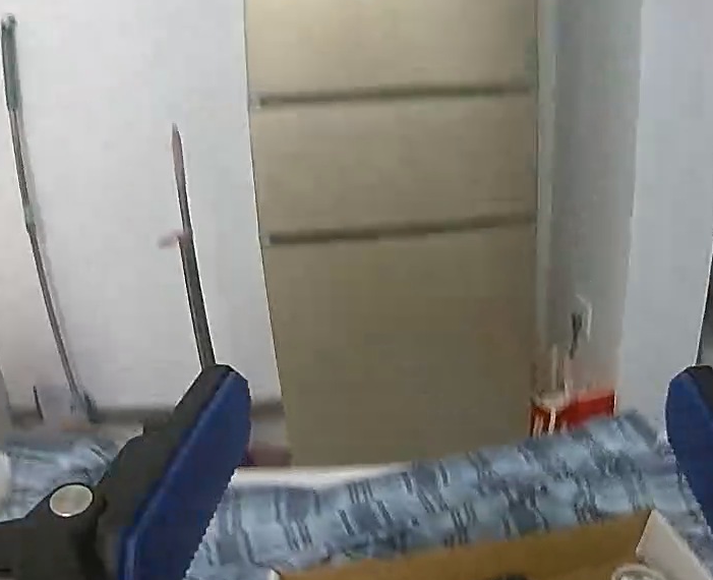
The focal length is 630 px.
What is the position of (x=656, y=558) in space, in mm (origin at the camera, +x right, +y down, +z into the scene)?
(180, 177, 338)

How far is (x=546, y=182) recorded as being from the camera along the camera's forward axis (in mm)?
1655

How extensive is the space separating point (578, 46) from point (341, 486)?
1309 millimetres

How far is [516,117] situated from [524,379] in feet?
1.784

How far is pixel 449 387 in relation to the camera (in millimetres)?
1258

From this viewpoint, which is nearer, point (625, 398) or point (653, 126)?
point (653, 126)

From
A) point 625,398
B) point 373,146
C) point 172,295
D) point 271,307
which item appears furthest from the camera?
point 172,295

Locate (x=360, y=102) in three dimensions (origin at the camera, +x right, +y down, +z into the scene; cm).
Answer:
(0.3, -31.9, 103.8)

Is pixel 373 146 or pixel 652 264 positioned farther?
pixel 652 264

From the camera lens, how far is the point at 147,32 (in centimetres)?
141.2

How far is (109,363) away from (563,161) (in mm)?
1410

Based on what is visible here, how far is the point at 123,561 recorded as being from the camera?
0.079m

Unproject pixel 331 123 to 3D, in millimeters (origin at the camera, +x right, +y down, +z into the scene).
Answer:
(-47, -283, 1048)

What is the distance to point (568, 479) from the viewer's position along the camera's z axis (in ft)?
1.420

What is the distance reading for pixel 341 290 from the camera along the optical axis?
1162mm

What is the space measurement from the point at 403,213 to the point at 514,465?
2.325 feet

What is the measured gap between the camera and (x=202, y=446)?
0.104 meters

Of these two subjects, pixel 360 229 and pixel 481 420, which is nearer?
pixel 360 229

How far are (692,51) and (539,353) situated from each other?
0.898 meters

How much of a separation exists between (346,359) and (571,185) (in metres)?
0.775

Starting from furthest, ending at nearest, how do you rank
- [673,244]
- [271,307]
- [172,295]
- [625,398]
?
1. [172,295]
2. [625,398]
3. [673,244]
4. [271,307]

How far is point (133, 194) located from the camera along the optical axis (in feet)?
5.129

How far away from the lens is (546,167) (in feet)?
5.377
